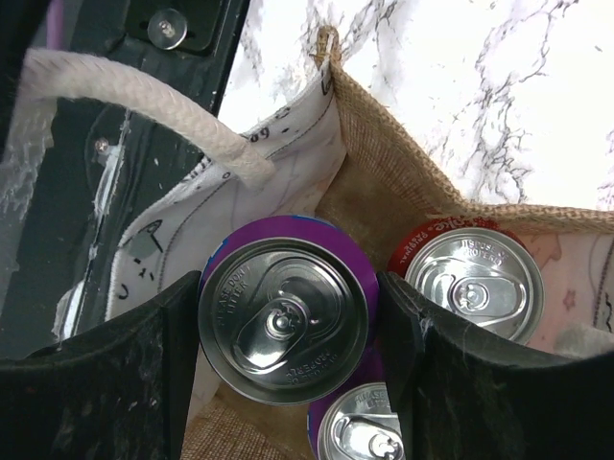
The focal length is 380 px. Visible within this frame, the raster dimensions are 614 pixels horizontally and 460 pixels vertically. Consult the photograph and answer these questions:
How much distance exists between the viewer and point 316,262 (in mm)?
118

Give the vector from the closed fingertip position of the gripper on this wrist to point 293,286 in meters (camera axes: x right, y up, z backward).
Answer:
(0.002, 0.001, 0.031)

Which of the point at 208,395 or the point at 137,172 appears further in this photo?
the point at 137,172

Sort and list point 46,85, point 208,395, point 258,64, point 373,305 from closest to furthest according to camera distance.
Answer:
point 46,85 < point 373,305 < point 208,395 < point 258,64

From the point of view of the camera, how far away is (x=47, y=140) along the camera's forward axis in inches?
11.52

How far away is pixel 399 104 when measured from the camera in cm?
26.3

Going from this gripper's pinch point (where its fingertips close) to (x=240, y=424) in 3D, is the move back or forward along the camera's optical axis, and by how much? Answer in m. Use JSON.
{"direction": "forward", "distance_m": 0.087}

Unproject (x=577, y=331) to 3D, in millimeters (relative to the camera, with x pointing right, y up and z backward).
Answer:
(89, -33, -123)

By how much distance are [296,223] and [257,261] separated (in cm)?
1.8

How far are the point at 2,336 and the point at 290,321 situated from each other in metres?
0.301

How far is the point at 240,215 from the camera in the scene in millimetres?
167

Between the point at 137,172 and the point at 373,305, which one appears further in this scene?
the point at 137,172

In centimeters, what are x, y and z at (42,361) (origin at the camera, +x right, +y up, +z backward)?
(-4.6, -2.3, -6.5)

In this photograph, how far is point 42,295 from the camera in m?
0.292

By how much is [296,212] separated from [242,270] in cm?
11.9

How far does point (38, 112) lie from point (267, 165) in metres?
0.265

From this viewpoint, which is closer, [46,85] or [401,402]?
[46,85]

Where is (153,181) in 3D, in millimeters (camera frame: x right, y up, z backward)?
(-117, 38, -285)

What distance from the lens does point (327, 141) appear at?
173 millimetres

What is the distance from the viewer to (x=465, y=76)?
0.847 feet

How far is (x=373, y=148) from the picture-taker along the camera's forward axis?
0.169m

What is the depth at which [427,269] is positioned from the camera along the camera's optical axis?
0.148 meters

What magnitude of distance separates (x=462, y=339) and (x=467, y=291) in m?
0.072

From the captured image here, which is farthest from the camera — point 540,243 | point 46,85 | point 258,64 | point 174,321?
point 258,64

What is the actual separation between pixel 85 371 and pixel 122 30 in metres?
0.303

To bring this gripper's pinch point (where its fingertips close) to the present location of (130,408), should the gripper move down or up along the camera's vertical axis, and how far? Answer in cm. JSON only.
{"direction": "down", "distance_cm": 1.9}

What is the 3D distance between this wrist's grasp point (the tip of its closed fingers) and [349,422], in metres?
0.063
